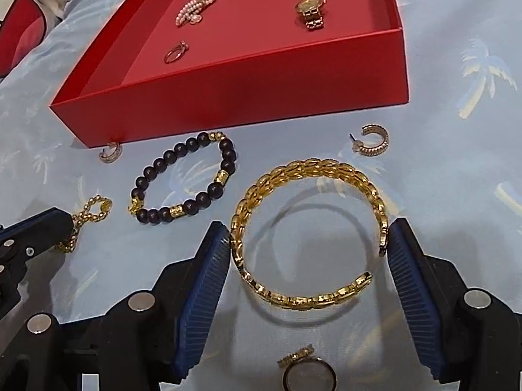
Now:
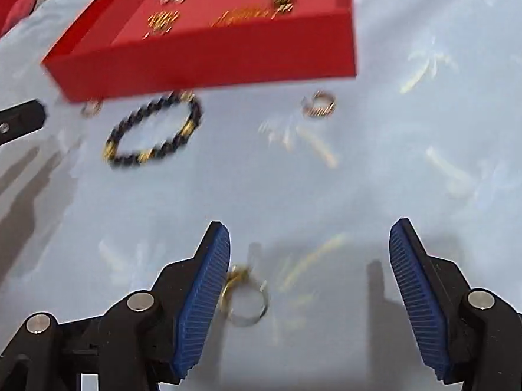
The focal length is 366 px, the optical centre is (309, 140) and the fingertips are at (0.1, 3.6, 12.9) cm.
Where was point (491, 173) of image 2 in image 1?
out of view
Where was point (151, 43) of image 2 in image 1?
[171, 72]
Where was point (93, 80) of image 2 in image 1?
[110, 120]
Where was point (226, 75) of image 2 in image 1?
[260, 107]
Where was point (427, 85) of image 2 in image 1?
[487, 106]
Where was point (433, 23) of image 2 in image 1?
[482, 31]
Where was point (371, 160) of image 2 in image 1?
[438, 204]
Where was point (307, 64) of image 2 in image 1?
[350, 90]
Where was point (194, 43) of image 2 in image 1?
[219, 69]
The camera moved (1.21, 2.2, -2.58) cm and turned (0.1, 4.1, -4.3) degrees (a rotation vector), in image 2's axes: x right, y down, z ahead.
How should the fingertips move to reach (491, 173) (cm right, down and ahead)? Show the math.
In image 1: out of view, so can't triangulate
Depth by eye: about 16.4 cm
Right of the camera: about 9.0 cm
Down from the camera: about 1.6 cm
From the fingertips = (right, down, depth) - fingertips = (9.0, 1.6, 16.4) - (0.1, 3.6, 12.9) = (8.9, -2.0, 3.5) cm
Would the fingertips close on that exact spot? no
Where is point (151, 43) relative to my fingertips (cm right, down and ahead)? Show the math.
In image 1: (171, 72)
Lens distortion: too large to triangulate
Depth by eye: about 21.0 cm
Right of the camera: about -10.0 cm
Down from the camera: about -6.1 cm
From the fingertips = (right, down, depth) - fingertips = (-10.0, -6.1, 21.0) - (0.1, 3.6, 12.9) = (-10.1, -9.7, 8.1) cm
Would the fingertips close on that exact spot? no
